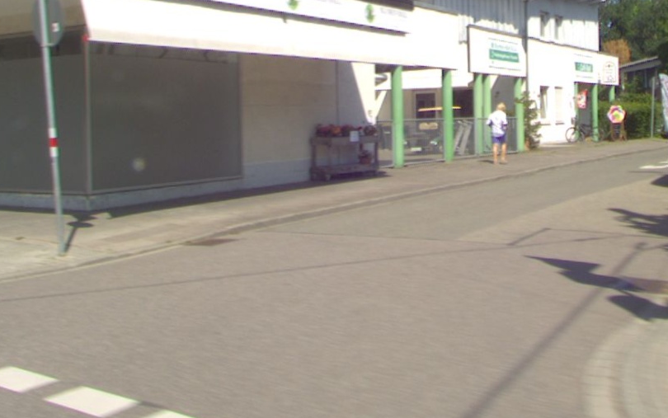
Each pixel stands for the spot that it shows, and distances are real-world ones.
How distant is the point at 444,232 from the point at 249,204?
438 centimetres

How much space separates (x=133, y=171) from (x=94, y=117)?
1189 mm

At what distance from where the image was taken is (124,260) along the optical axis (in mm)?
9013

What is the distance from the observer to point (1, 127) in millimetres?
13762

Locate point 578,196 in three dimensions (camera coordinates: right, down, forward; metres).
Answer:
(4.01, -0.19, 13.06)

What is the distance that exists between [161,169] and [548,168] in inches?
398

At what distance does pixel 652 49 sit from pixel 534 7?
40.1m

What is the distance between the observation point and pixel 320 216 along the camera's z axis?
12.1 m

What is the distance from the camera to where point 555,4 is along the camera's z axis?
1381 inches

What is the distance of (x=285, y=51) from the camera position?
536 inches

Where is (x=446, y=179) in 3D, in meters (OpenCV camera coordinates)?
(2.43, -0.62, 17.26)

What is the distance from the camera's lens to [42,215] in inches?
486

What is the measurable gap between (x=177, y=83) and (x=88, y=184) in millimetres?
2538

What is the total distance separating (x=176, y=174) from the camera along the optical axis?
48.7 ft

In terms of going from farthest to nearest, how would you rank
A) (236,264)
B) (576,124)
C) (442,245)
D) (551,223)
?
(576,124), (551,223), (442,245), (236,264)

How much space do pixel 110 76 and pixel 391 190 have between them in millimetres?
5419

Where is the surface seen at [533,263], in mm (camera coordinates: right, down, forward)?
(1971, 507, 7939)

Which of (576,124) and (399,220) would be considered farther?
(576,124)

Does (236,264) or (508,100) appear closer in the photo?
(236,264)

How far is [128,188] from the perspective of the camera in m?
13.9

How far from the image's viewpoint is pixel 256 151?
54.5 ft

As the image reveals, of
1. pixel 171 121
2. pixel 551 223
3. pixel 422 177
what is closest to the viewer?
pixel 551 223
